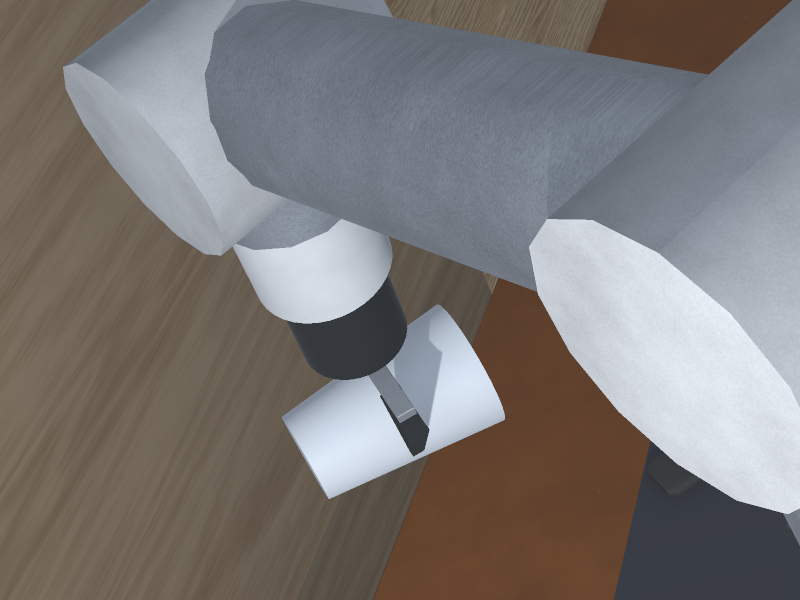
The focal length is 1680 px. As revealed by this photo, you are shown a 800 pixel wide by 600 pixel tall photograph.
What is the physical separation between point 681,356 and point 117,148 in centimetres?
38.5

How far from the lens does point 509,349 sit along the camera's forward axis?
1221mm

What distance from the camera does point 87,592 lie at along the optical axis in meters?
1.23

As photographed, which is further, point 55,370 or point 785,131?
point 55,370

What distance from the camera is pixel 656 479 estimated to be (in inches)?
42.69

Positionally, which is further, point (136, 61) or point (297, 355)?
point (297, 355)

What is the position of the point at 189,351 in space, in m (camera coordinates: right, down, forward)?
(-0.169, 0.041, 1.347)

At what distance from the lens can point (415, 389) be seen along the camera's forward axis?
947 millimetres

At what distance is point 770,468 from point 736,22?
982 millimetres

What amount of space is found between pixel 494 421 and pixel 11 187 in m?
0.40

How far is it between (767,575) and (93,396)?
50.8 centimetres

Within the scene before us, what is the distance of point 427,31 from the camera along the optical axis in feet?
2.08

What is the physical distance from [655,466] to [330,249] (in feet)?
1.19

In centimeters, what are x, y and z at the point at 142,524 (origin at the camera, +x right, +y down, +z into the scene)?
(-19.8, 17.3, 129.4)

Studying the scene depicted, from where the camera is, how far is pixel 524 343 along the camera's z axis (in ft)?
4.00

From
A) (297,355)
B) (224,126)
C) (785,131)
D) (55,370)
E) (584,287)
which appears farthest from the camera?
(297,355)

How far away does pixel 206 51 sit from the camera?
72.1 cm

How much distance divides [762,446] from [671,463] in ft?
2.07

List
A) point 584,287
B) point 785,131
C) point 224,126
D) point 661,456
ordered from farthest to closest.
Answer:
point 661,456 → point 224,126 → point 584,287 → point 785,131

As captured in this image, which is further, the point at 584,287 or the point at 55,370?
the point at 55,370

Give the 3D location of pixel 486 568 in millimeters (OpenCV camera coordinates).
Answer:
(56, 174, 1091)

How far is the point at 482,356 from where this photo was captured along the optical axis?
1226mm

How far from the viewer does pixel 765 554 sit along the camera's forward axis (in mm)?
1026
